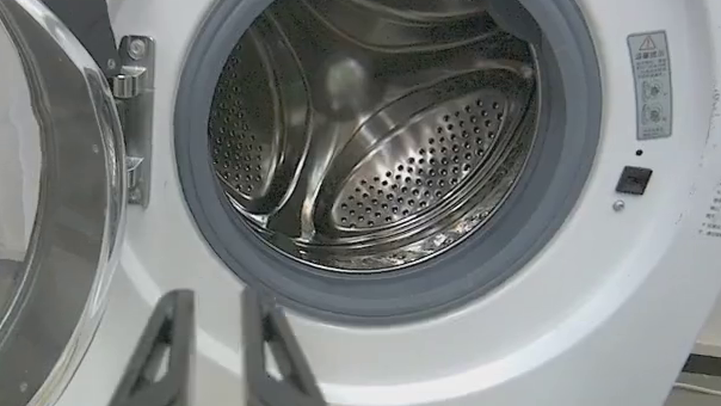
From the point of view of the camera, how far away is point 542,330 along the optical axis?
0.555m

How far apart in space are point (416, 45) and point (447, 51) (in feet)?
0.137

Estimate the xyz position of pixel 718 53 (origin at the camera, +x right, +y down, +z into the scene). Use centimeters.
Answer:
(24.4, -10.2, 47.1)

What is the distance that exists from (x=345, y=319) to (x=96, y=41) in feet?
1.050

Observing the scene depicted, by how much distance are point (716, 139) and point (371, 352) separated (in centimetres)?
31.5

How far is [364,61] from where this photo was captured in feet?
2.750

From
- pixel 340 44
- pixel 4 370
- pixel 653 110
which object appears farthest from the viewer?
pixel 340 44

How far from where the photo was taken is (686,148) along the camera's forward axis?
19.98 inches

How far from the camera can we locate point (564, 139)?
0.506 m

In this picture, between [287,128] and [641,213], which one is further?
[287,128]

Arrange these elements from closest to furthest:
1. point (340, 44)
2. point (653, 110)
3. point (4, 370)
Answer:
point (4, 370)
point (653, 110)
point (340, 44)

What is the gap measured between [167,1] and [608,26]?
324 mm

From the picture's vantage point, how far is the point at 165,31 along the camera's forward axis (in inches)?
17.81

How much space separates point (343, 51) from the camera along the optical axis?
0.830 meters

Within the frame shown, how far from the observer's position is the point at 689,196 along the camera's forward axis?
0.507 metres

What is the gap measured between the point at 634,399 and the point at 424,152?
412 millimetres

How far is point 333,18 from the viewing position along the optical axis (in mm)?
789

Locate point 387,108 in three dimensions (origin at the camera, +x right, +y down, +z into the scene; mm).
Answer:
(33, -129, 855)

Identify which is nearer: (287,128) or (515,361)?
(515,361)

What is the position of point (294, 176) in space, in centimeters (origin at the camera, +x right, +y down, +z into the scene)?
(-9.9, -4.0, 87.8)

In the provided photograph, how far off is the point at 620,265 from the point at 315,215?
46.7cm

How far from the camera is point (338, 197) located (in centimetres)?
89.7

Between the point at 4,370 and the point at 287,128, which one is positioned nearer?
the point at 4,370
